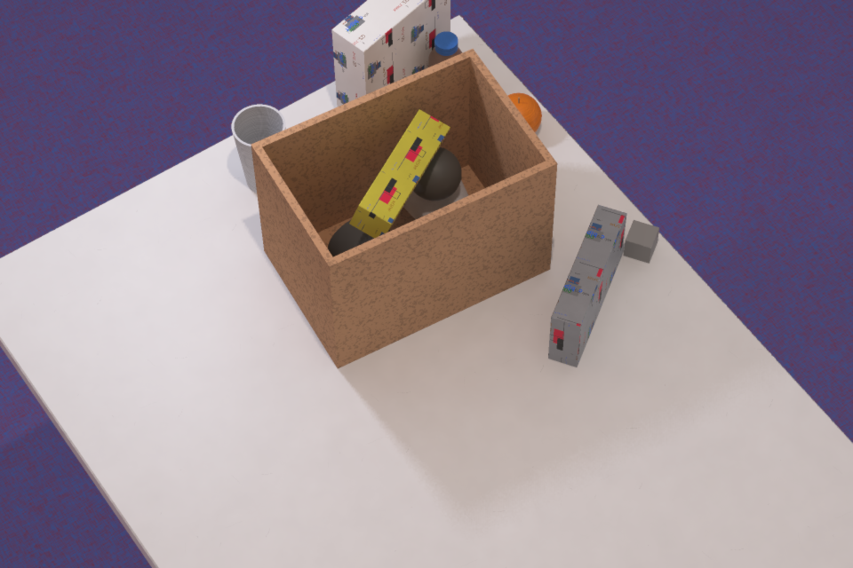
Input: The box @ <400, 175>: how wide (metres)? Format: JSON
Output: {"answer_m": 0.04}
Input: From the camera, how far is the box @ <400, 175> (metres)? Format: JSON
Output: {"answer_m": 2.56}
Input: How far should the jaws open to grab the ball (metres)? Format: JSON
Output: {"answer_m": 0.04}
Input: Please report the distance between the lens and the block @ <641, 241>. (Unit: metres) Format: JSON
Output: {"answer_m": 2.72}
